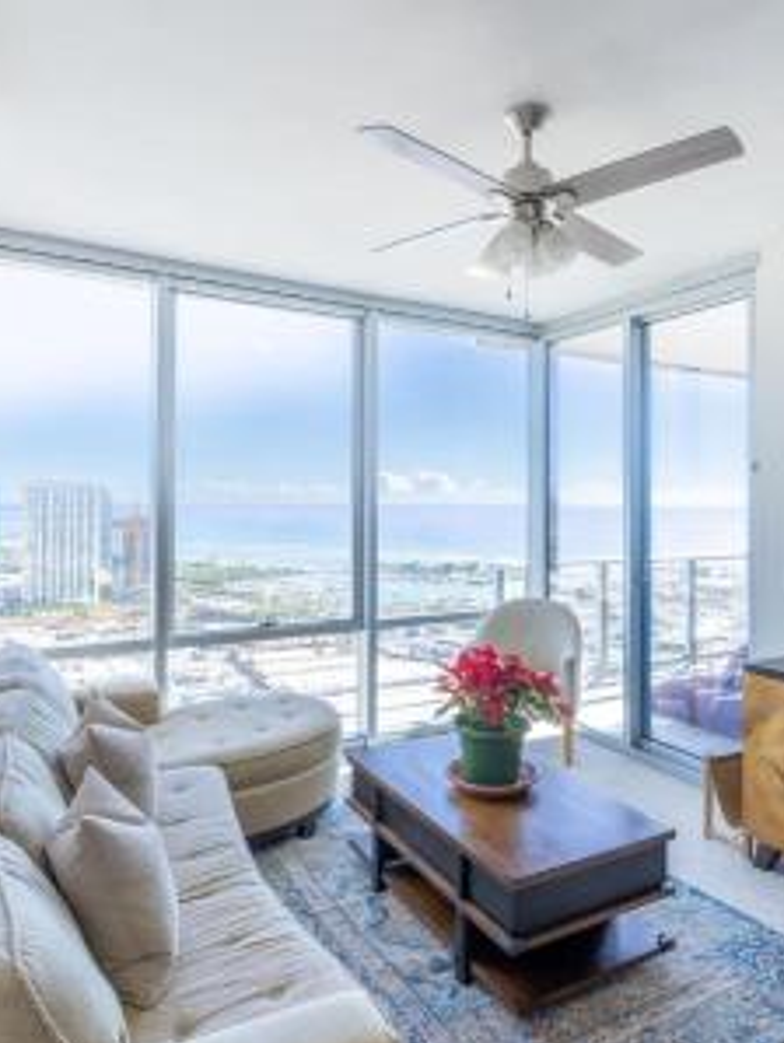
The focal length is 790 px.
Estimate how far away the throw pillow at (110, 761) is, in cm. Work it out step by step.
Edges: (61, 768), (155, 768)
True span ≈ 26.1 cm
Apparent span = 155 - 61 = 94 px
Depth = focal length · true span / apparent span = 790 · 26.1 / 94 = 219.4 cm
